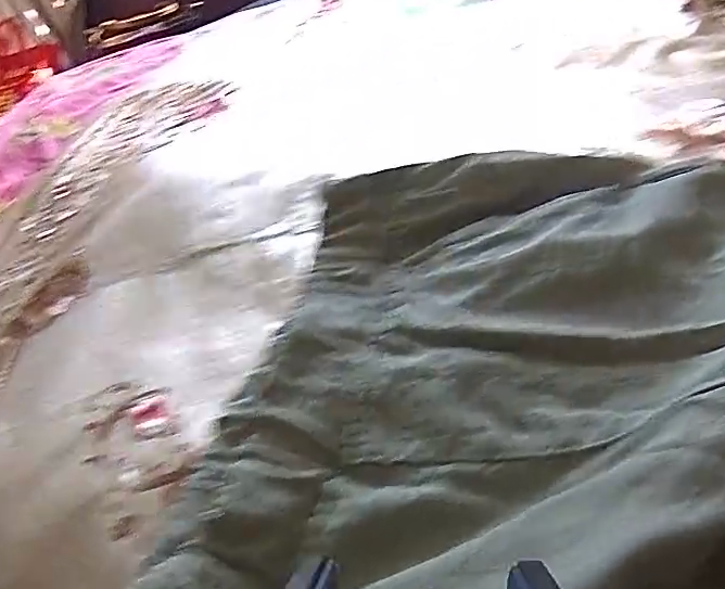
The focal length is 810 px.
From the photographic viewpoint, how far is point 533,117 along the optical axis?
1.823 feet

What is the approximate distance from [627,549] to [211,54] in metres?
1.051

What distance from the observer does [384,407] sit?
0.305m

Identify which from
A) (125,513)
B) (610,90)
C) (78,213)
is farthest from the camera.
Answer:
(78,213)

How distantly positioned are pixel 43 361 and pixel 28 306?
0.078 metres

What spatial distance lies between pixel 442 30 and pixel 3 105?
1.735m

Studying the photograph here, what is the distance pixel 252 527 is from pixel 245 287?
0.187 metres

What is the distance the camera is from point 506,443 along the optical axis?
275 millimetres

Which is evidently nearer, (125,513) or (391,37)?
(125,513)

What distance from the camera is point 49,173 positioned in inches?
33.57

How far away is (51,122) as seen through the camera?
40.93 inches

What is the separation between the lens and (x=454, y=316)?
335 mm

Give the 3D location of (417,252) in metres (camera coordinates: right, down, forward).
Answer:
(0.026, -0.021, 0.394)

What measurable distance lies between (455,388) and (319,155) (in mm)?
295

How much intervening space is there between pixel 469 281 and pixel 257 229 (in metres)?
0.180

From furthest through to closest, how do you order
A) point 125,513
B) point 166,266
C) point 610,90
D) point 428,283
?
point 610,90 → point 166,266 → point 428,283 → point 125,513

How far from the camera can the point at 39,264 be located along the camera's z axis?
0.609 m

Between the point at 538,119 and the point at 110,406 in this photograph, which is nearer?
the point at 110,406

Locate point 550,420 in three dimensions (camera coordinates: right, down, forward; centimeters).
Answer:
(6.5, 4.3, 27.5)

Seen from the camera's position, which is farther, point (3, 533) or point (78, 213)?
point (78, 213)

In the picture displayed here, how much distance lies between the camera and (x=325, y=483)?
286mm

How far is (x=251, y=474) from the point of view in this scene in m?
0.297

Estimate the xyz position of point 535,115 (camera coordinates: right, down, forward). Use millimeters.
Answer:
(120, -128, 556)
